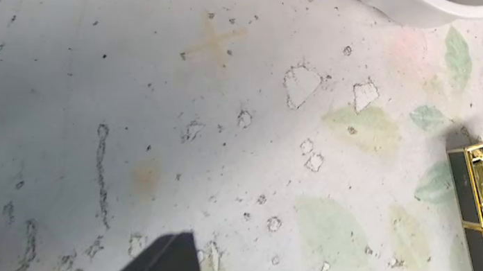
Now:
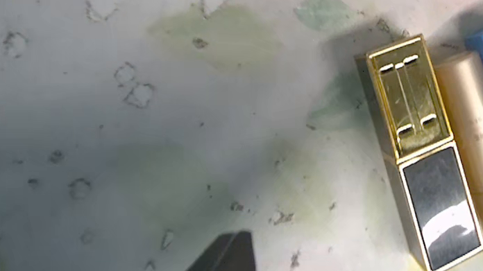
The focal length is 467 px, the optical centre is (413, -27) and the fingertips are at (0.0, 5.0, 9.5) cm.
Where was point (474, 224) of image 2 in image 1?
out of view
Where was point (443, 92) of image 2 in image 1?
out of view
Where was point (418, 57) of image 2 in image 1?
out of view
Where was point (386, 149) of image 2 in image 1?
[470, 218]
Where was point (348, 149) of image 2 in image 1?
[440, 218]
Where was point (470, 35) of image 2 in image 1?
out of view
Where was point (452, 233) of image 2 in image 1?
out of view
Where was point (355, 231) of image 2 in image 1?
out of view
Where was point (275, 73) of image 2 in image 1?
[396, 156]
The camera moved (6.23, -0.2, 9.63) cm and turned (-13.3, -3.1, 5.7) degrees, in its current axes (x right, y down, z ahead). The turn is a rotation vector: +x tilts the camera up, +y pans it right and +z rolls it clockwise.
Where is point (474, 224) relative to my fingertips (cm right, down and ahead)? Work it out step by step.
Match in image 1: out of view, so can't triangulate
Depth by eye ~ 16.4 cm
Right of the camera ~ 2.2 cm
Down from the camera ~ 8.2 cm
From the fingertips = (right, down, depth) - fingertips = (2.2, 8.2, 16.4) - (0.0, 5.0, 9.5) = (2.2, 3.2, 6.9) cm
Would the fingertips close on that exact spot? no
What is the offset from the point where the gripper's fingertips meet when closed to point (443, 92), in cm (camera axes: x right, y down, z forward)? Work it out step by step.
Match in image 1: out of view, so can't triangulate
Depth by eye ~ 17.3 cm
Right of the camera ~ 1.1 cm
Down from the camera ~ 4.1 cm
From the fingertips = (right, down, depth) - fingertips = (1.1, 4.1, 17.3) - (0.0, 5.0, 9.5) = (1.1, -0.9, 7.8) cm
Would the fingertips close on that exact spot? no
